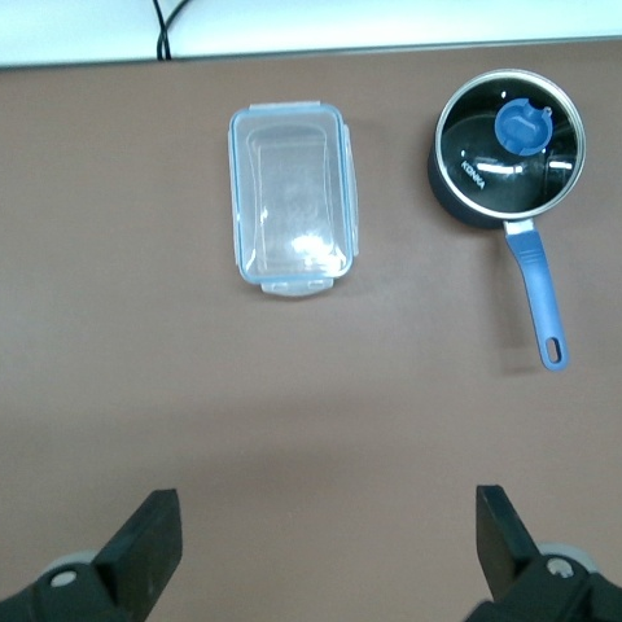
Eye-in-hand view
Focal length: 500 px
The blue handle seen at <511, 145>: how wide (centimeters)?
6.1 cm.

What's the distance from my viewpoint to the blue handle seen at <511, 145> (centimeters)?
53.4 cm.

